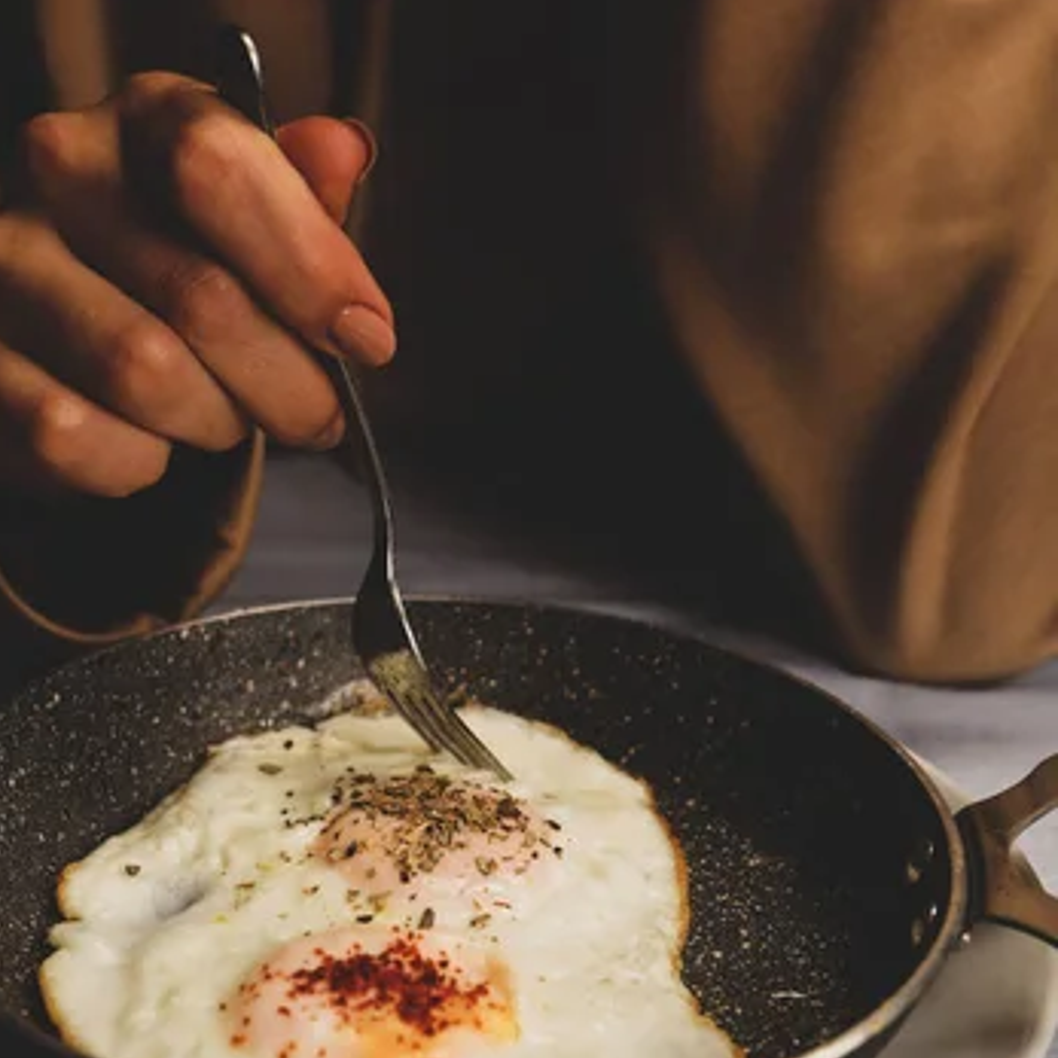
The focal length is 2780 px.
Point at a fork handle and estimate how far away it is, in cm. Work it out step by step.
Pixel: (339, 373)
Opposite edges: (224, 25), (388, 574)
Span in pixels = √((388 - 224)² + (574 - 25)²) = 573 px
Actual span ≈ 11.3 cm
Depth = focal length · actual span / span in pixels = 2780 · 11.3 / 573 = 54.8 cm
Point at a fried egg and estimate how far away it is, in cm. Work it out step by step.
Pixel: (388, 934)
Opposite edges: (59, 928), (681, 946)
Span in pixels = √((681 - 59)² + (946 - 928)²) = 622 px
Actual span ≈ 11.4 cm
Depth = focal length · actual span / span in pixels = 2780 · 11.4 / 622 = 51.0 cm
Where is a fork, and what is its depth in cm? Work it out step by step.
Pixel: (376, 586)
Opposite edges: (230, 25), (461, 763)
Span in pixels = √((461 - 230)² + (763 - 25)²) = 773 px
Actual span ≈ 15.9 cm
Depth = focal length · actual span / span in pixels = 2780 · 15.9 / 773 = 57.2 cm
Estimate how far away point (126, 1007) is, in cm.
49.0
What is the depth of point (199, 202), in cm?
53.3
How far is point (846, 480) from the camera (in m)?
0.66
